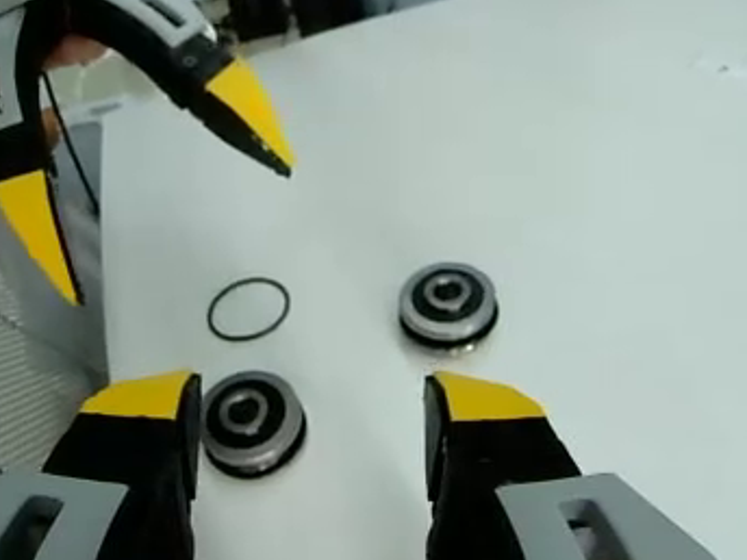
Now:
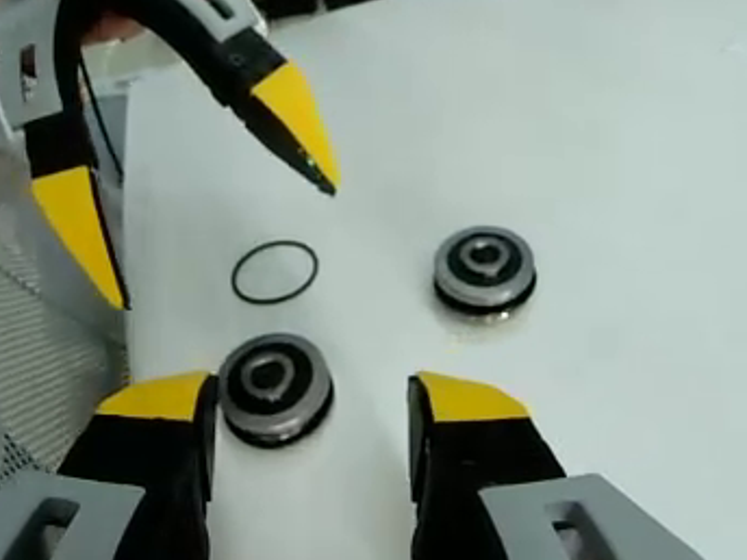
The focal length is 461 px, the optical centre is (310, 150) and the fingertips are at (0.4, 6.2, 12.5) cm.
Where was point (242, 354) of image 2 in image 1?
[219, 391]
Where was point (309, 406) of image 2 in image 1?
[283, 440]
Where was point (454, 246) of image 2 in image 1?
[419, 283]
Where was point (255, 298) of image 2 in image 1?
[229, 335]
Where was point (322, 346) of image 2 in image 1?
[294, 382]
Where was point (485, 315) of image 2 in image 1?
[450, 349]
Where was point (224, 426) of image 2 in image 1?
[204, 453]
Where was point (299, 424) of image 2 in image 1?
[275, 456]
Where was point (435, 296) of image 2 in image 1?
[401, 331]
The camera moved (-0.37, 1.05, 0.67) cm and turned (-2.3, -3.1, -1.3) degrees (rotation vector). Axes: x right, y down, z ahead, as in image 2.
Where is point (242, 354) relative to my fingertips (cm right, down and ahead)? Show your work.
In image 1: (219, 391)
Lens distortion: too large to triangulate
Estimated depth ≈ 16.0 cm
Right of the camera ≈ -2.6 cm
Down from the camera ≈ 7.7 cm
From the fingertips = (right, down, depth) − fingertips = (-2.6, 7.7, 16.0) − (0.4, 6.2, 12.5) = (-3.0, 1.5, 3.5) cm
Between the fingers? no
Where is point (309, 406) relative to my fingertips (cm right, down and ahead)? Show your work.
In image 1: (283, 440)
Lens distortion: too large to triangulate
Estimated depth ≈ 13.7 cm
Right of the camera ≈ 0.0 cm
Down from the camera ≈ 8.5 cm
From the fingertips = (right, down, depth) − fingertips = (0.0, 8.5, 13.7) − (0.4, 6.2, 12.5) = (-0.4, 2.3, 1.2) cm
Between the fingers? no
